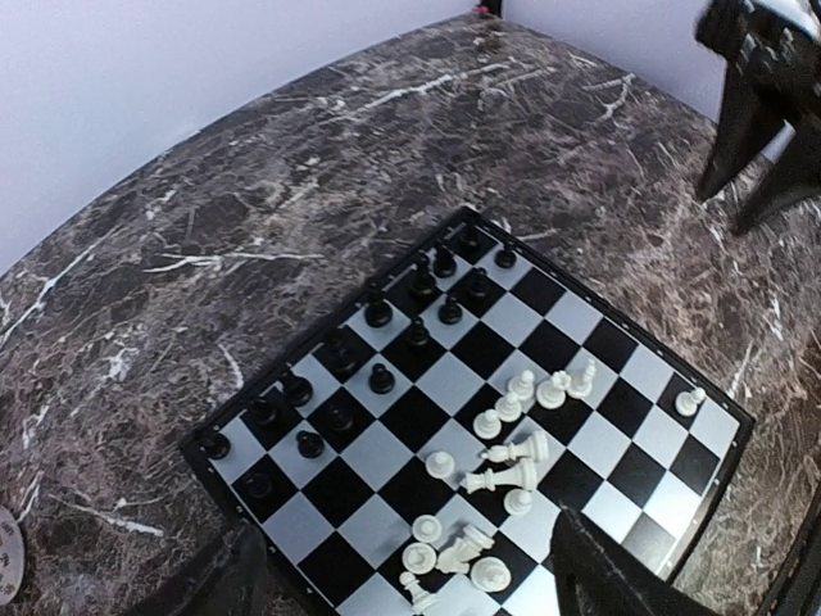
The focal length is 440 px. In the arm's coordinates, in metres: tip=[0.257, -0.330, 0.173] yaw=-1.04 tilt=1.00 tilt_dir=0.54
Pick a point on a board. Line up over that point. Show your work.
Board: at (645, 469)
Going straight down, the gripper lands at: (414, 556)
Offset right in the image ≈ 0.142 m
Offset up in the image ≈ 0.038 m
Image right, in the arm's axes = (cos(yaw), sin(yaw)) = (cos(-1.04), sin(-1.04)) = (0.506, -0.862)
Image up, in the arm's axes = (-sin(yaw), cos(yaw)) = (0.862, 0.506)
Move = offset right × image right + offset up × image up = 0.142 × (0.506, -0.862) + 0.038 × (0.862, 0.506) = (0.105, -0.103) m
Goal = tip + move = (0.257, -0.330) + (0.105, -0.103) = (0.362, -0.433) m
Distance to move = √(0.105² + (-0.103)²) = 0.147 m
Lined up before the move (within 0.02 m)? 0.147 ≥ 0.02, so no
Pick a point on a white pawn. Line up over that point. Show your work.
White pawn: at (688, 401)
Going straight down, the gripper lands at: (414, 556)
Offset right in the image ≈ 0.180 m
Offset up in the image ≈ 0.076 m
Image right, in the arm's axes = (cos(yaw), sin(yaw)) = (cos(-1.04), sin(-1.04)) = (0.506, -0.862)
Image up, in the arm's axes = (-sin(yaw), cos(yaw)) = (0.862, 0.506)
Move = offset right × image right + offset up × image up = 0.180 × (0.506, -0.862) + 0.076 × (0.862, 0.506) = (0.157, -0.117) m
Goal = tip + move = (0.257, -0.330) + (0.157, -0.117) = (0.414, -0.447) m
Distance to move = √(0.157² + (-0.117)²) = 0.196 m
Lined up before the move (within 0.02 m)? 0.196 ≥ 0.02, so no
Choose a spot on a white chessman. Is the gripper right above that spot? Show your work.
White chessman: at (520, 475)
Going straight down, the gripper lands at: (414, 556)
Offset right in the image ≈ 0.057 m
Offset up in the image ≈ 0.041 m
Image right, in the arm's axes = (cos(yaw), sin(yaw)) = (cos(-1.04), sin(-1.04)) = (0.506, -0.862)
Image up, in the arm's axes = (-sin(yaw), cos(yaw)) = (0.862, 0.506)
Move = offset right × image right + offset up × image up = 0.057 × (0.506, -0.862) + 0.041 × (0.862, 0.506) = (0.064, -0.028) m
Goal = tip + move = (0.257, -0.330) + (0.064, -0.028) = (0.321, -0.358) m
Distance to move = √(0.064² + (-0.028)²) = 0.070 m
Lined up (within 0.02 m)? 0.070 ≥ 0.02, so no
